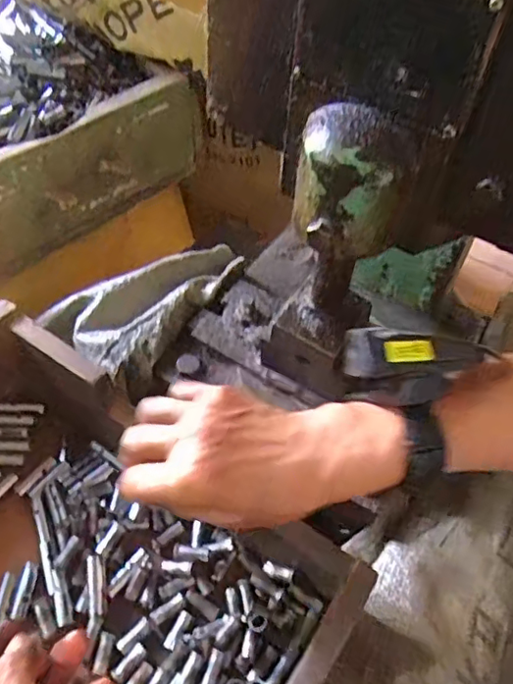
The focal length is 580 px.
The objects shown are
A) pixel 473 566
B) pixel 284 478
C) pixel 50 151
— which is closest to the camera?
pixel 284 478

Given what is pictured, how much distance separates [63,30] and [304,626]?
0.621 meters

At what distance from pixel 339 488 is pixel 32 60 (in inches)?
20.93

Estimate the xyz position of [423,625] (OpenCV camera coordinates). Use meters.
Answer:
(0.113, 0.194, 0.392)

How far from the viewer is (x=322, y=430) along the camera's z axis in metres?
0.340

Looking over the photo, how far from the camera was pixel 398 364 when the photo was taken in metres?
0.330

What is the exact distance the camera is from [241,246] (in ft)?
2.720

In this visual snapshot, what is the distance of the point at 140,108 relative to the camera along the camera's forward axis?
611 mm

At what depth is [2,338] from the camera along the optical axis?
16.84 inches

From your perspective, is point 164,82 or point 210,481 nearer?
point 210,481

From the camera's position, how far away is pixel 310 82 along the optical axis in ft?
1.005

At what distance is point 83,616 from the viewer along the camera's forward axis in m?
0.369

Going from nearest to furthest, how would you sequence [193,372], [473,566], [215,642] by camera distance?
[215,642], [473,566], [193,372]

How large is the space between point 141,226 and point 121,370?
12.92 inches

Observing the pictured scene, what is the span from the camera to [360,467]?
33.4 cm

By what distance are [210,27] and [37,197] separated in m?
0.310

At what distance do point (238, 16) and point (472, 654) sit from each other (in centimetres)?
41.1

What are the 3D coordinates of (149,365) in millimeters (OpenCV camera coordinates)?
(-88, 21, 473)

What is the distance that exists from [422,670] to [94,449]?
0.280m

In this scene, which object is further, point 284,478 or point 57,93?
point 57,93

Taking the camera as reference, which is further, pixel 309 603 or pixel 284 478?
pixel 309 603

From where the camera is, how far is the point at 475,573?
41.2cm

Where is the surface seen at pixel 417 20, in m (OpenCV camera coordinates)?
(0.069, -0.138, 0.265)
